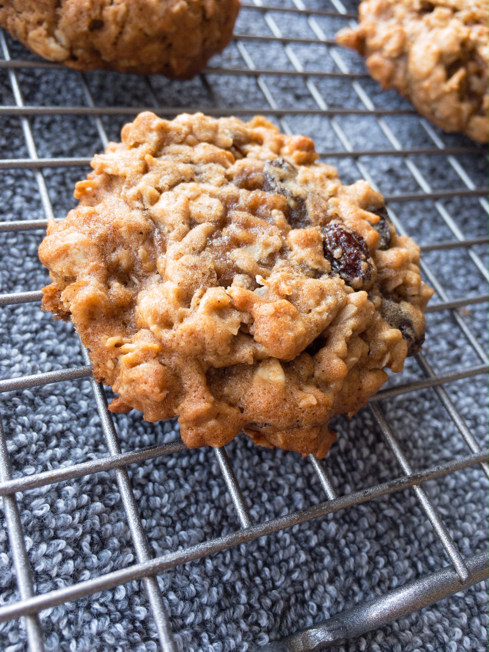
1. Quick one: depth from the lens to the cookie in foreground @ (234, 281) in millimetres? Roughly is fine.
About 154 millimeters.
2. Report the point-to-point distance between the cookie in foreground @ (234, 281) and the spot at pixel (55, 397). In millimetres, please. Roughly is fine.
About 48 millimeters.
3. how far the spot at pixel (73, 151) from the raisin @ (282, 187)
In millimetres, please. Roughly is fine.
About 63 millimeters.
